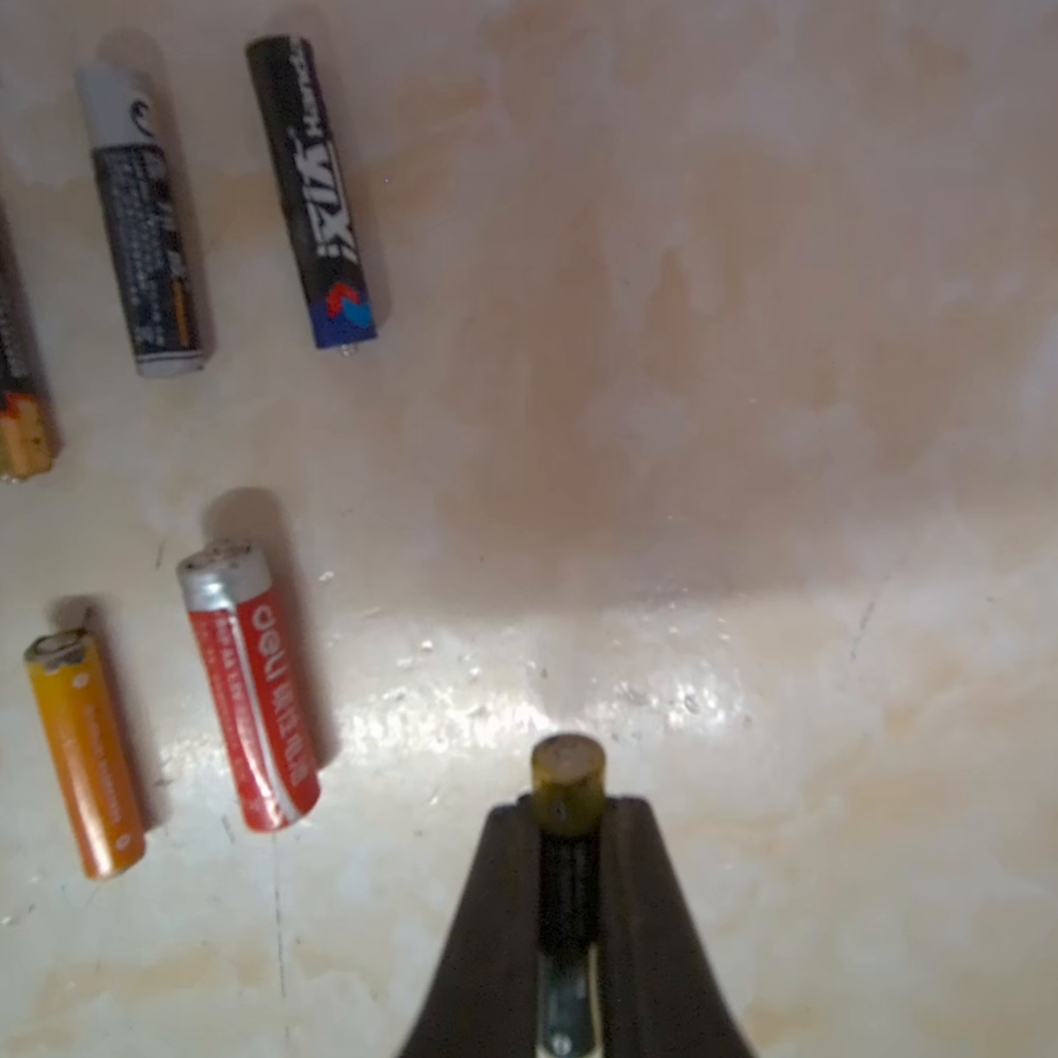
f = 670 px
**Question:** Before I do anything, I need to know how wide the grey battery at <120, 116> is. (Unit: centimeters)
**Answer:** about 1.1 cm

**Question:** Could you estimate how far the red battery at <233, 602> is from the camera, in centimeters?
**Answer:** about 11.4 cm

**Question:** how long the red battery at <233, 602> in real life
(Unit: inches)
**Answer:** about 2.0 in

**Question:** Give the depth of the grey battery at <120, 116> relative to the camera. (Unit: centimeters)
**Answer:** about 10.0 cm

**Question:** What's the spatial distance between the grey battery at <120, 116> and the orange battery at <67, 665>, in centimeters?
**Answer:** about 8.6 cm

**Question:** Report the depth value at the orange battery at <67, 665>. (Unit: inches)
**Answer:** about 4.6 in

